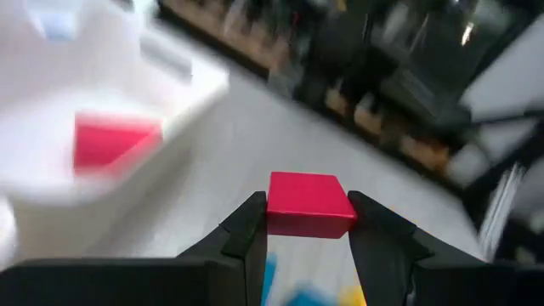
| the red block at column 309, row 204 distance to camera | 4 inches. |
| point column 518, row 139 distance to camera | 18 inches. |
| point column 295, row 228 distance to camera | 4 inches. |
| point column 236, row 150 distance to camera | 13 inches. |
